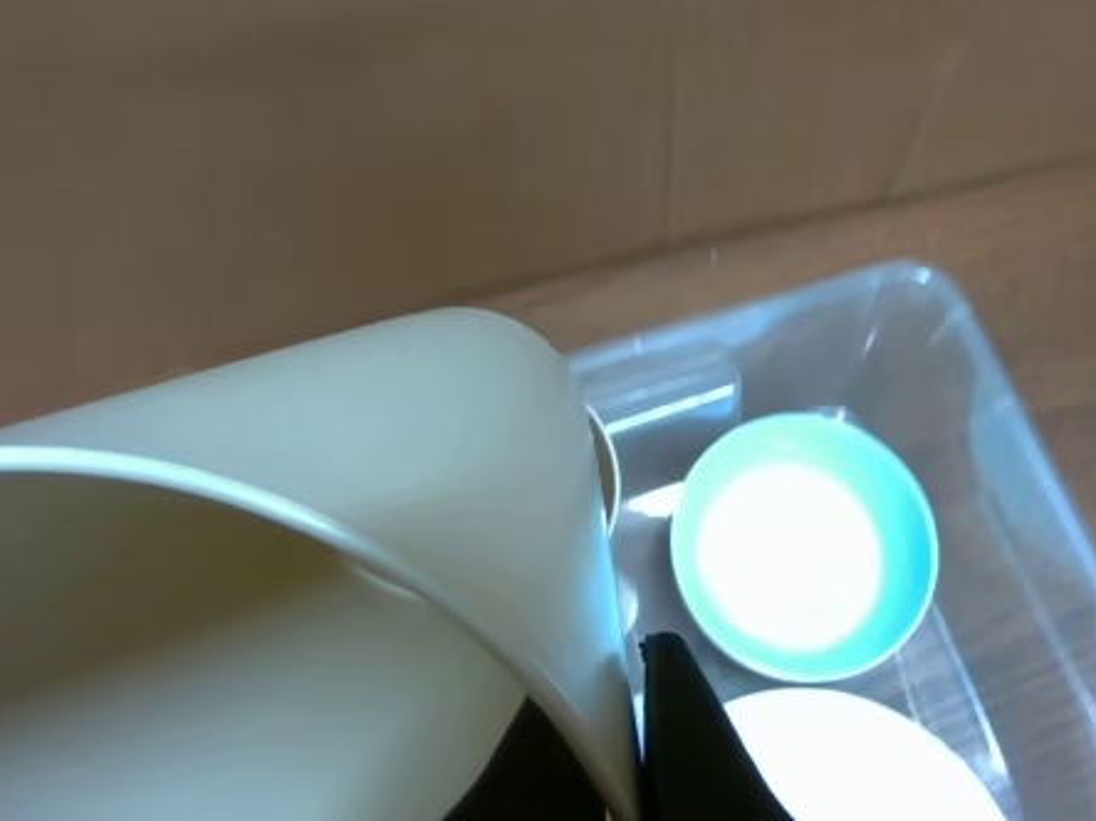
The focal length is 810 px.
the separate blue cup @ (x=802, y=523) measured width: 0.121 m
the separate blue cup @ (x=802, y=523) depth (from camera): 0.408 m
measured depth of the container @ (x=1027, y=676): 0.407 m
